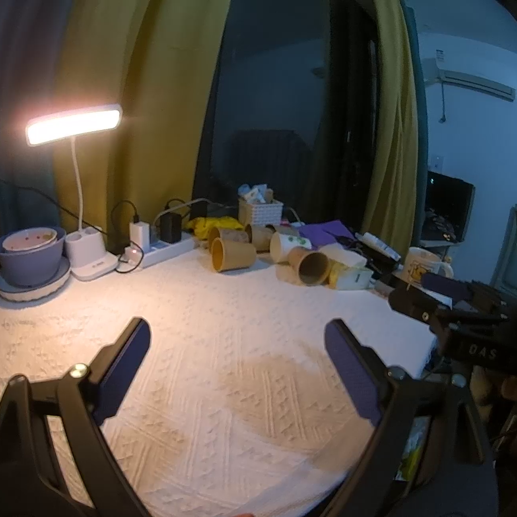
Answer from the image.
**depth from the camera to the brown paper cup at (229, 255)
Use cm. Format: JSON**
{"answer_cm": 50.6}

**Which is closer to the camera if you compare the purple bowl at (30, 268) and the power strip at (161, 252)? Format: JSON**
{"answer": "purple bowl"}

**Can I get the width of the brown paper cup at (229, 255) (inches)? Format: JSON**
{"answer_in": 2.4}

